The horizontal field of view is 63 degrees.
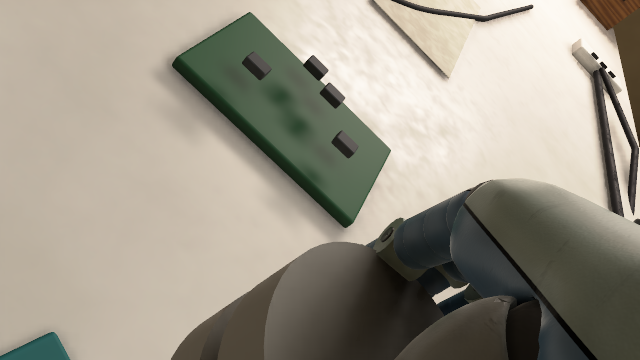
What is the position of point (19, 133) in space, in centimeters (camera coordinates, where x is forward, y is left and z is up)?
(44.5, 25.5, 4.0)

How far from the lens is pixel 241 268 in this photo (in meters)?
0.512

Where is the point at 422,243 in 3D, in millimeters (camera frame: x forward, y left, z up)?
(133, -26, -16)

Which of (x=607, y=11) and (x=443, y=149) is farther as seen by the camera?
(x=607, y=11)

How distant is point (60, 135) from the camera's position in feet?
1.533

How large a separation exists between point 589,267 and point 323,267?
7.3 centimetres

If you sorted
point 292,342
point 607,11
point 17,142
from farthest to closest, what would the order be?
point 607,11
point 17,142
point 292,342

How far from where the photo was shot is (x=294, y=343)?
11.5 centimetres

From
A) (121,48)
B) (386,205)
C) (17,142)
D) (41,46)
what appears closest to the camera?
(17,142)

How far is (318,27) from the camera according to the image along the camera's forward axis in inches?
33.43

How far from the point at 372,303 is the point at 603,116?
5.481 ft

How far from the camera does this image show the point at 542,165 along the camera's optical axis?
113.3 centimetres

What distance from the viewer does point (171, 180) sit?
516 millimetres

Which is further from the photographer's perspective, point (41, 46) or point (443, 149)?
point (443, 149)

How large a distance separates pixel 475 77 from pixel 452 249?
112.9cm

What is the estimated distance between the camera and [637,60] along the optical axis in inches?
178.05

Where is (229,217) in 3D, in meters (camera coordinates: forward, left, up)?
(0.536, 0.093, -0.038)

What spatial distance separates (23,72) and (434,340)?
0.507m

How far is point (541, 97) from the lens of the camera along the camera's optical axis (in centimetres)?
137.5

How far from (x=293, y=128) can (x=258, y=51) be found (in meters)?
0.121

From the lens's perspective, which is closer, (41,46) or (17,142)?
(17,142)

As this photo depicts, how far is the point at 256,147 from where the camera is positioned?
614mm

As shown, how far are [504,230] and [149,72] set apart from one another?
543mm
